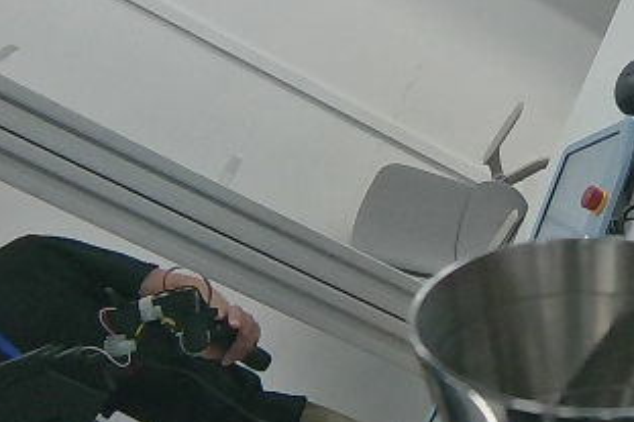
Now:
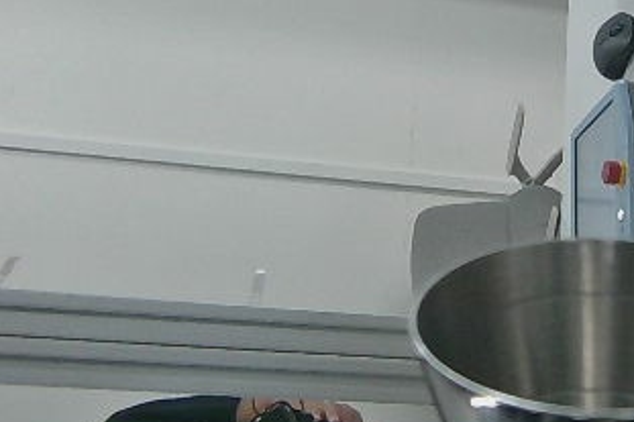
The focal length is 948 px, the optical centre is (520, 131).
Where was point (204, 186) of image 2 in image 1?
[195, 58]
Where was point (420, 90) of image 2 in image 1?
[432, 52]
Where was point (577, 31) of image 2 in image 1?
[607, 57]
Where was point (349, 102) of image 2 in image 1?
[361, 36]
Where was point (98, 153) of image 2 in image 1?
out of view
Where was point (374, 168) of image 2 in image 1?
[360, 106]
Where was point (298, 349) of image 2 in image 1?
[247, 242]
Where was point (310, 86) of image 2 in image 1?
[332, 6]
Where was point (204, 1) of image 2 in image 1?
out of view
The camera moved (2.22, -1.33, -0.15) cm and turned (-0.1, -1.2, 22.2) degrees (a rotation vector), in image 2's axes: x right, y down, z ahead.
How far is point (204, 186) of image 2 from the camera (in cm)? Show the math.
Match in image 1: (195, 58)
Lens distortion: small
Corrected for the turn = (195, 58) rotated by (0.1, 1.2, -22.2) degrees = (213, 180)
Parallax in x = 213 − 204 = 9 px, too small to triangulate
Depth ≈ 254.5 cm
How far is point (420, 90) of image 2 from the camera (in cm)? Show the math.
Match in image 1: (432, 52)
Lens distortion: small
Corrected for the turn = (432, 52) rotated by (0.1, 1.2, -22.2) degrees = (428, 86)
Parallax in x = 428 − 420 = 8 px, too small to triangulate
Depth ≈ 274.2 cm
